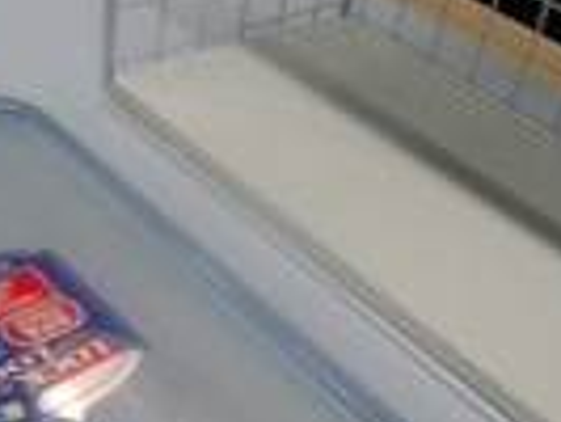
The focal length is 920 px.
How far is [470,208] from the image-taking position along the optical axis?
1.220ft

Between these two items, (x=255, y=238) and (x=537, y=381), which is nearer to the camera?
(x=537, y=381)

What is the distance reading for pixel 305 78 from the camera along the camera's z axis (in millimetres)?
440

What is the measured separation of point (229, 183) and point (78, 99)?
0.303 ft

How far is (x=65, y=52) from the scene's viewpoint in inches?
17.48

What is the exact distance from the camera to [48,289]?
0.691 feet

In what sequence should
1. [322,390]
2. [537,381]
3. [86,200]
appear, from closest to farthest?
[322,390]
[86,200]
[537,381]

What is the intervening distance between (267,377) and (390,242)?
152 mm

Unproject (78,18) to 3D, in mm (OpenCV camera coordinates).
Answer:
(-104, -98, 473)

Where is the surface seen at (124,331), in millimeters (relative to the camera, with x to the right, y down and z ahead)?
(-35, 27, 205)

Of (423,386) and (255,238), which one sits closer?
(423,386)

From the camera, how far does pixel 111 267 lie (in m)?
0.222

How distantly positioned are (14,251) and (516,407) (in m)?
0.165

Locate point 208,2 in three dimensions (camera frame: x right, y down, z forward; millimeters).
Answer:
(-40, -113, 508)

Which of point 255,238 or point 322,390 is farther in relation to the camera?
point 255,238

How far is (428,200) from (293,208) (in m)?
0.058

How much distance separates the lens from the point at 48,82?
0.420 metres

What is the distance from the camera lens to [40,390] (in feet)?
0.613

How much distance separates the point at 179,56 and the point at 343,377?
0.260 meters

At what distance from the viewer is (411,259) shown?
33.8 centimetres

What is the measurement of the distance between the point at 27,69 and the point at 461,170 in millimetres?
202

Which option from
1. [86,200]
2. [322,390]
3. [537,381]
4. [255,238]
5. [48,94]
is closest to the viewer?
[322,390]

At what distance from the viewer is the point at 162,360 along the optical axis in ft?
0.655
